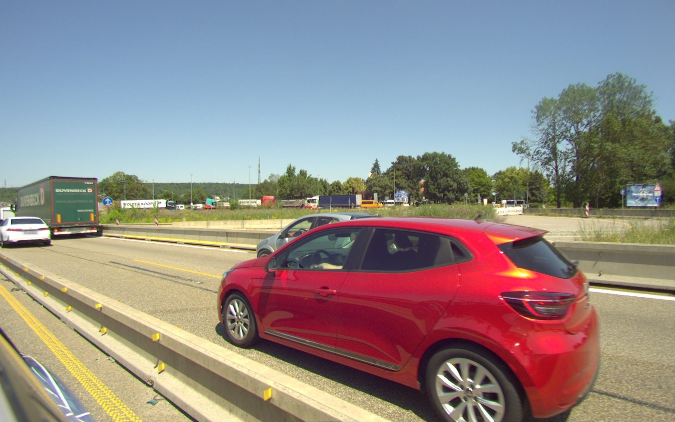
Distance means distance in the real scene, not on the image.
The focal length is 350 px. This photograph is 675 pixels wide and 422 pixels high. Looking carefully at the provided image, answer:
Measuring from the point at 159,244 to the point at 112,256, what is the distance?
469 centimetres

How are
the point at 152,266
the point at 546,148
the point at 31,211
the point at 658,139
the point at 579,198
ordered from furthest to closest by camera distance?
1. the point at 546,148
2. the point at 579,198
3. the point at 658,139
4. the point at 31,211
5. the point at 152,266

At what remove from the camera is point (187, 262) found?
11.0 metres

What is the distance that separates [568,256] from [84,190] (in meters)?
27.1

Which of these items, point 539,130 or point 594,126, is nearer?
point 594,126

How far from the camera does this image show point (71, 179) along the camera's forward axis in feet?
73.8

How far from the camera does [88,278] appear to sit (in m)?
8.44

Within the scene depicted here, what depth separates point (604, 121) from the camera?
45.5 meters

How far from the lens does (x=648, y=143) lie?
48.9 m

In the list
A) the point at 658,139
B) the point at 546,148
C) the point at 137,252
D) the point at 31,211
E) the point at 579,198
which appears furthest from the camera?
the point at 546,148

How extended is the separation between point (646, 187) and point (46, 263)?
58.4 metres

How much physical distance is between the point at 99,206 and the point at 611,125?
55633 millimetres

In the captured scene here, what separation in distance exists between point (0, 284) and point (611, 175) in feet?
229

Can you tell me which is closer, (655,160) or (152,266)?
(152,266)

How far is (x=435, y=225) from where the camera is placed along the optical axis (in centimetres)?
258

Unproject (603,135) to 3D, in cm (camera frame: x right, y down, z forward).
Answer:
(3909, -1040, 5046)

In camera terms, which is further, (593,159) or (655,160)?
(593,159)

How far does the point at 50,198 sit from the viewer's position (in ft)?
73.0

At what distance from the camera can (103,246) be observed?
18.1 metres

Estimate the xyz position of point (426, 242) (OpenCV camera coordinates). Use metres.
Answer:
(0.77, 0.26, 2.87)

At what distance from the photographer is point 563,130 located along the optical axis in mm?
50299

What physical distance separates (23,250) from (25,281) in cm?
1228

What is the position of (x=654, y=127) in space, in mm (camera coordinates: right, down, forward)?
(40041, -9909, 43597)
